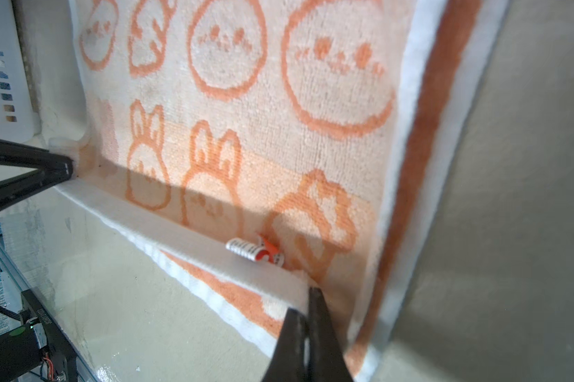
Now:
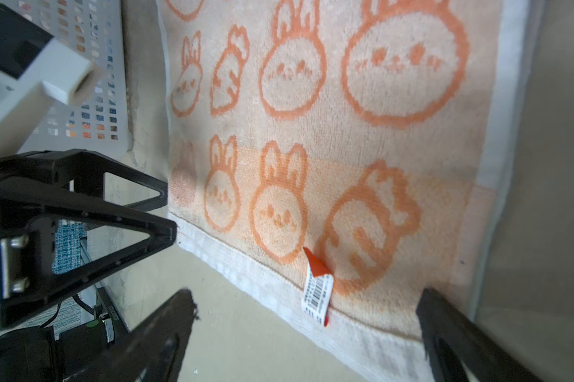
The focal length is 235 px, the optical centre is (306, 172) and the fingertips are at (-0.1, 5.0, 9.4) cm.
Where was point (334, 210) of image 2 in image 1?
[273, 212]
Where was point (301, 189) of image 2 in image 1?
[235, 183]
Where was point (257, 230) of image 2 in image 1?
[189, 217]
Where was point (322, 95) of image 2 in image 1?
[261, 79]
